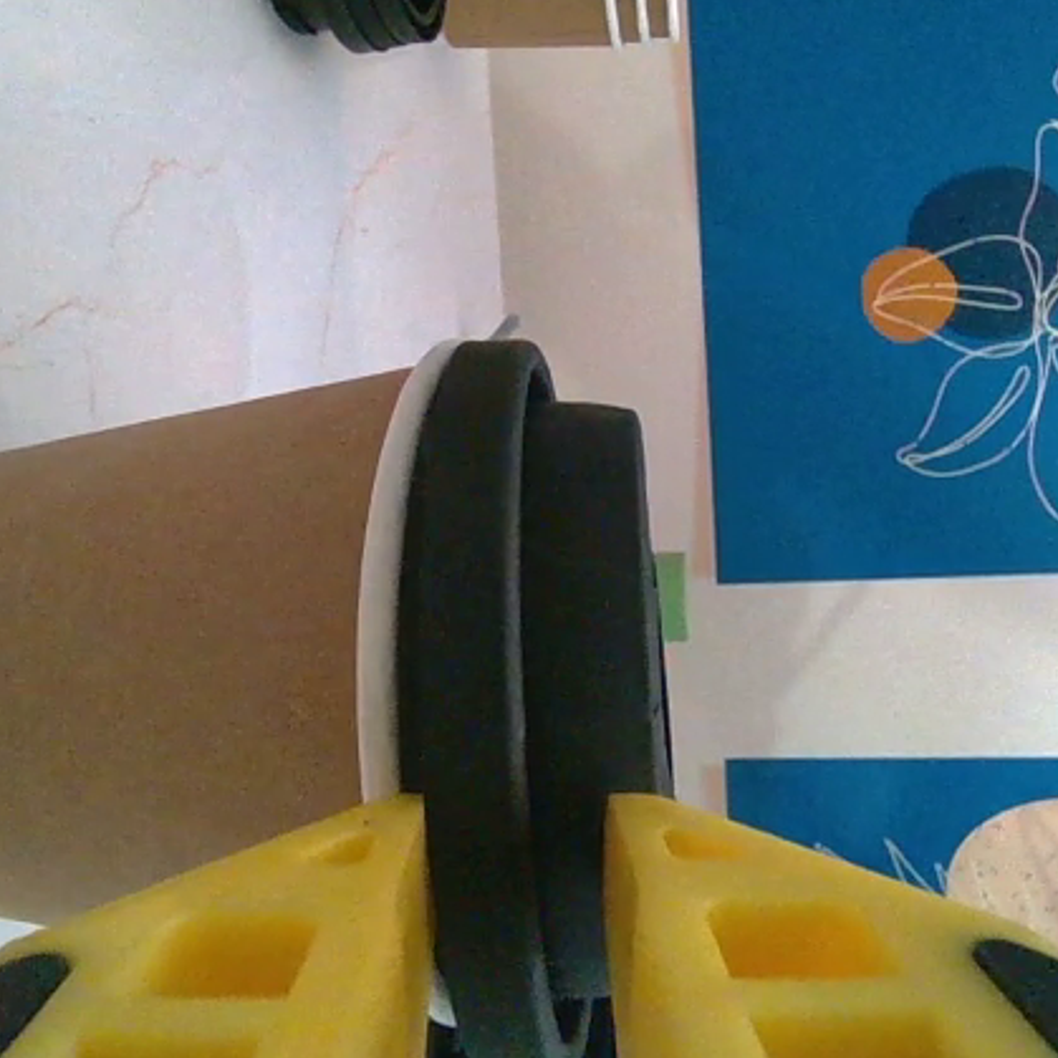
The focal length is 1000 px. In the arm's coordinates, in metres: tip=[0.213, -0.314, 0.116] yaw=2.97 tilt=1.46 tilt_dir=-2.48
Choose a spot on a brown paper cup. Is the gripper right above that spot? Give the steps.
Brown paper cup: at (59, 672)
Spot straight below the gripper: (517, 845)
Offset right in the picture ≈ 0.001 m
Offset up in the picture ≈ 0.018 m
Picture right, in the arm's axes = (cos(yaw), sin(yaw)) = (cos(2.97), sin(2.97)) = (-0.985, 0.171)
Picture up, in the arm's axes = (-sin(yaw), cos(yaw)) = (-0.171, -0.985)
Move = offset right × picture right + offset up × picture up = 0.001 × (-0.985, 0.171) + 0.018 × (-0.171, -0.985) = (-0.004, -0.018) m
New position = tip + move = (0.213, -0.314) + (-0.004, -0.018) = (0.209, -0.332) m
Distance to move = √((-0.004)² + (-0.018)²) = 0.018 m
Lined up (within 0.02 m)? 0.018 < 0.02, so yes
